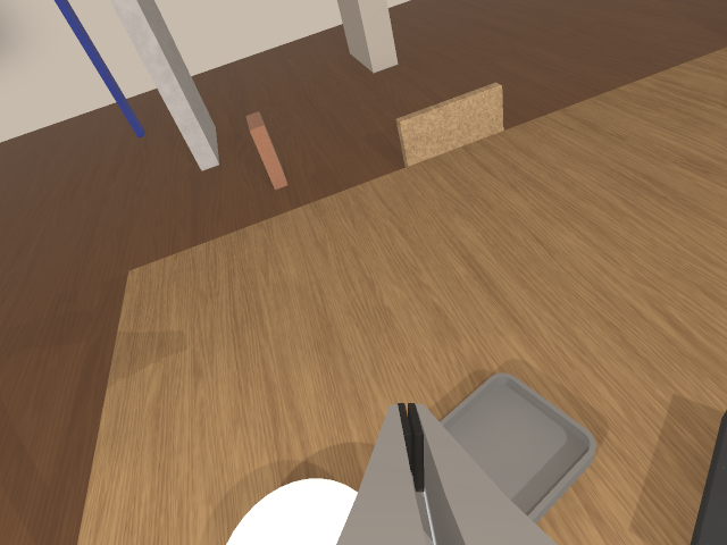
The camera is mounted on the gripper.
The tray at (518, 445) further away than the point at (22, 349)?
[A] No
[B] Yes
A
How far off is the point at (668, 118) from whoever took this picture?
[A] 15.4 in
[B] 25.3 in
B
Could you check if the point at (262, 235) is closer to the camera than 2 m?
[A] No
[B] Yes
B
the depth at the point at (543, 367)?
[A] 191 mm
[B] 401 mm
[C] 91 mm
B
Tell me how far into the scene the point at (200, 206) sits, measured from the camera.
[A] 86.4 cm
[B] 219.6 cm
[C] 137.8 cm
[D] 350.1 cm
B
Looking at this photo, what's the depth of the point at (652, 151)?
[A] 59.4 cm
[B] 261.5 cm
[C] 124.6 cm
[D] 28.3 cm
A
